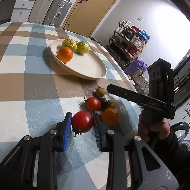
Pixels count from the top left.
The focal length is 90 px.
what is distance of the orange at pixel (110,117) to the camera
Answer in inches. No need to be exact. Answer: 7 in
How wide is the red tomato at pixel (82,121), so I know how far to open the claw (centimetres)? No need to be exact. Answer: 3 cm
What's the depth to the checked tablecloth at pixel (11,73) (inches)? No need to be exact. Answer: 5 in
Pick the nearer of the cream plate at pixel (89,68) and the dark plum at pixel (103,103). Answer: the dark plum
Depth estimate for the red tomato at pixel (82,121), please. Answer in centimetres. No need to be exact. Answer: 11 cm
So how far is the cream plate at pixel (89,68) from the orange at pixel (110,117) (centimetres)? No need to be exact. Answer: 17 cm
